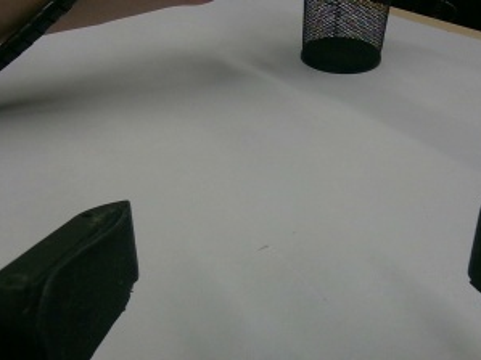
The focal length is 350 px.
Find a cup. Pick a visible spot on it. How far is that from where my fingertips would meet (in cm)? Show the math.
Where the fingertips would meet: pixel (300, 212), depth ≈ 11.2 cm
Cup: pixel (345, 23), depth ≈ 31.0 cm
Ahead = object depth - fingertip depth = 31.0 - 11.2 = 19.8 cm
Right of the fingertips ≈ 5.5 cm
Down from the fingertips ≈ -15.7 cm
Distance = sqrt(ahead^2 + right^2 + down^2) = sqrt(19.8^2 + 5.5^2 + (-15.7)^2) = 25.9 cm
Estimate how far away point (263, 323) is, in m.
0.155
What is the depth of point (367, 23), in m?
0.310
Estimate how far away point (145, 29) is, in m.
0.438
